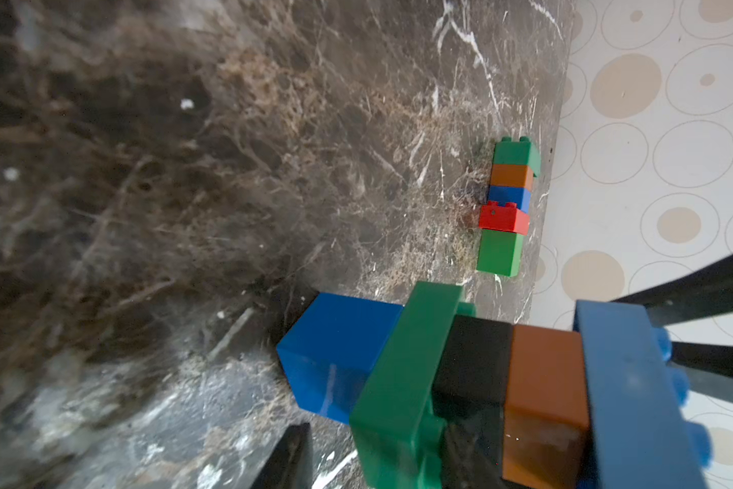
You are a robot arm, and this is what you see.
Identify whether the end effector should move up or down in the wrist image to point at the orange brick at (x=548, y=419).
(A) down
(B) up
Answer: (B)
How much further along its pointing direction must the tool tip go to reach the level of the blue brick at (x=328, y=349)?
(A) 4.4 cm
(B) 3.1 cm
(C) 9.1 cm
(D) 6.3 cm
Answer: (B)
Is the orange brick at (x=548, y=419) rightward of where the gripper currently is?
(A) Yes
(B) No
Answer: (A)
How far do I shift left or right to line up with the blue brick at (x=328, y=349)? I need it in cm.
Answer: 1.6 cm to the left
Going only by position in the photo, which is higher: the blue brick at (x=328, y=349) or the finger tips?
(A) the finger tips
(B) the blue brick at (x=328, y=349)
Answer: (B)
